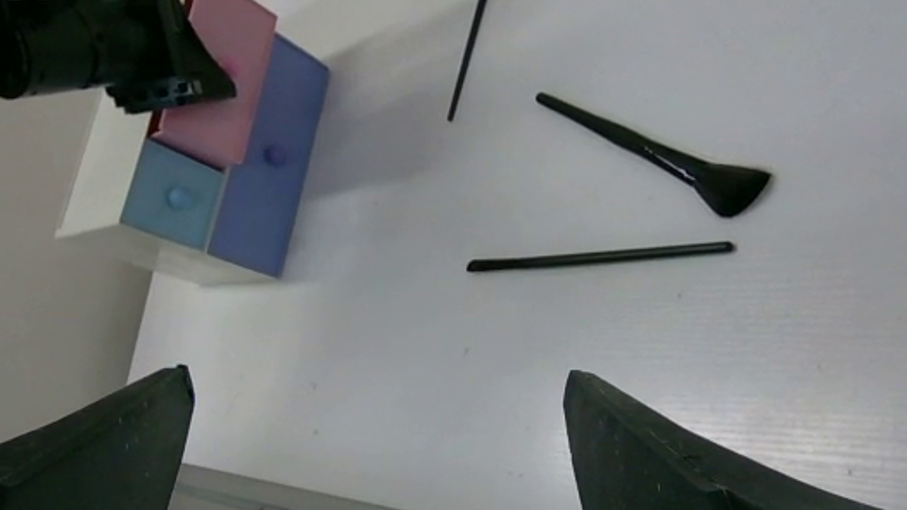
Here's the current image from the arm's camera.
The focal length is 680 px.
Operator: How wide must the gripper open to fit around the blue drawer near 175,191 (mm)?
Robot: 72 mm
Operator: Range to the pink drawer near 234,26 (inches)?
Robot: Looks like 21.0 in.
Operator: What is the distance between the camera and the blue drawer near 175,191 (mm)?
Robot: Its depth is about 575 mm.
